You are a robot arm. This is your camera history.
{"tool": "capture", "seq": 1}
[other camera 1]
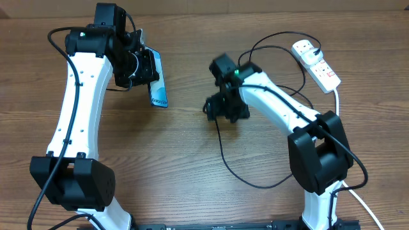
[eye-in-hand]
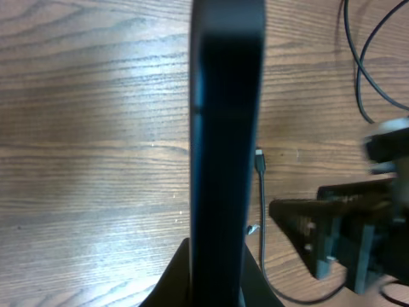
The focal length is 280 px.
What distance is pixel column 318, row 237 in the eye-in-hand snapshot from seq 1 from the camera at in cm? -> 22.3 centimeters
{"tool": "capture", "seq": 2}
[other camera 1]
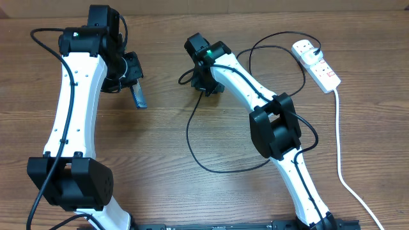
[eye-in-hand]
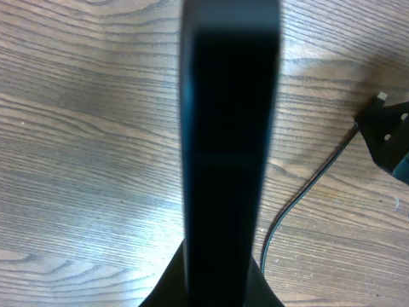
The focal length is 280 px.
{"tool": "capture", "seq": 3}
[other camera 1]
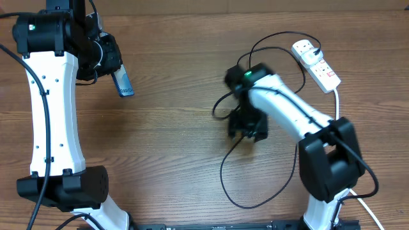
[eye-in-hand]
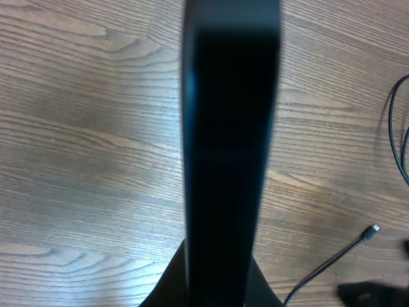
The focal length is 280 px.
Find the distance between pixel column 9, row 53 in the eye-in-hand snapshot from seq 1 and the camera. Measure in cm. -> 22.8 centimeters
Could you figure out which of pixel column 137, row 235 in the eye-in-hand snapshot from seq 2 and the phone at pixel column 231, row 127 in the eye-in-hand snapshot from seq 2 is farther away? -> pixel column 137, row 235 in the eye-in-hand snapshot from seq 2
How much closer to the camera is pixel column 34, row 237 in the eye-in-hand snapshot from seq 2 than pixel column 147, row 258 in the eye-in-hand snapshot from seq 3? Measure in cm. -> 9.6 centimeters
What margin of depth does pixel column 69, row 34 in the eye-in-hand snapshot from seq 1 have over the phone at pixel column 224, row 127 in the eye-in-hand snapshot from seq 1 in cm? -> 19.6 centimeters
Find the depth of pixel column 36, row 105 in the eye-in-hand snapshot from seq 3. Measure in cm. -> 32.4 centimeters
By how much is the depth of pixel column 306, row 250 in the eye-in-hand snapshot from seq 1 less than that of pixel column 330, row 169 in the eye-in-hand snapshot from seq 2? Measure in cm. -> 7.0 centimeters
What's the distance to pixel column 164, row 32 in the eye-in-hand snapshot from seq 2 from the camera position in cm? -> 25.3 centimeters
